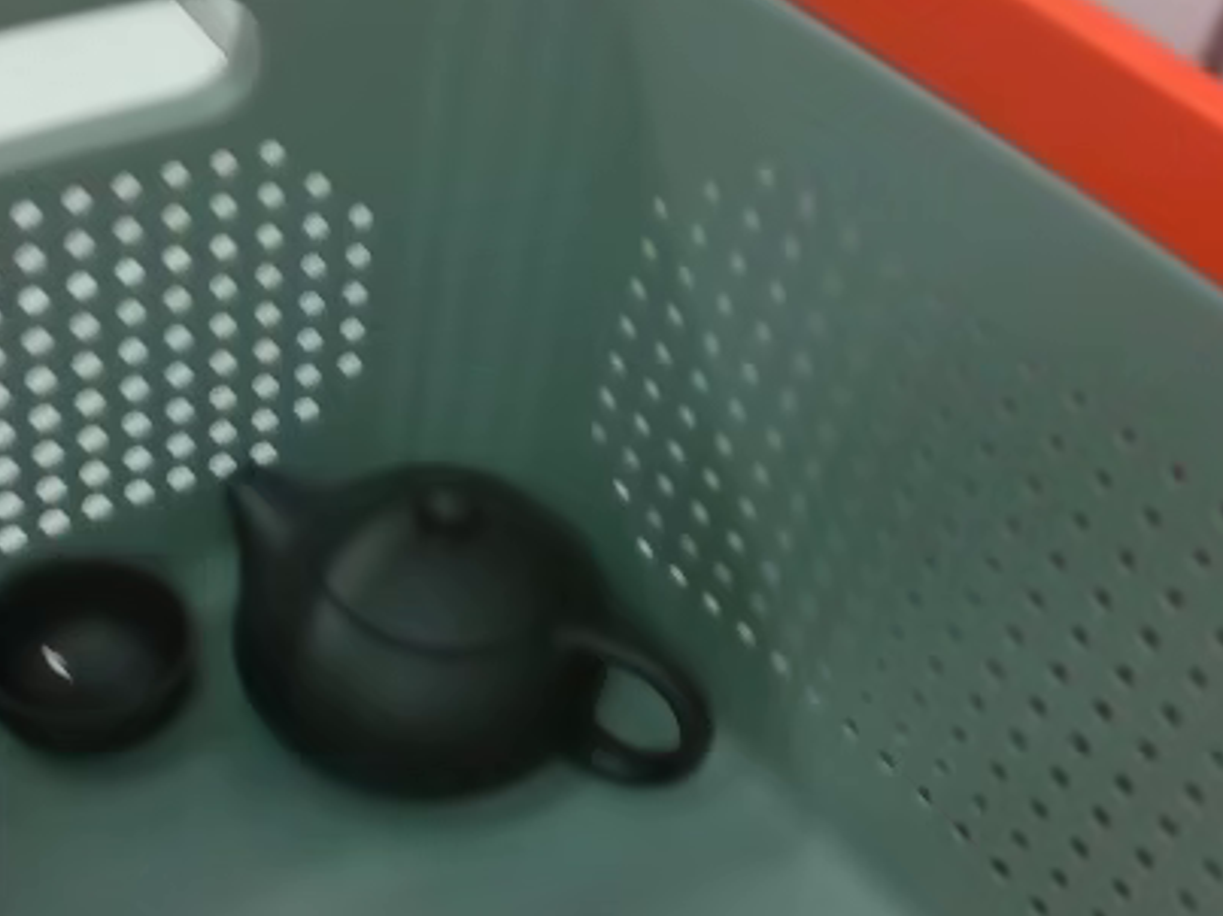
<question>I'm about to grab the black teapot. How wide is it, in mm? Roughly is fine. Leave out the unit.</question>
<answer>86</answer>
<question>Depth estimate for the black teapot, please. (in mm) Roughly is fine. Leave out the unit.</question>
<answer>367</answer>
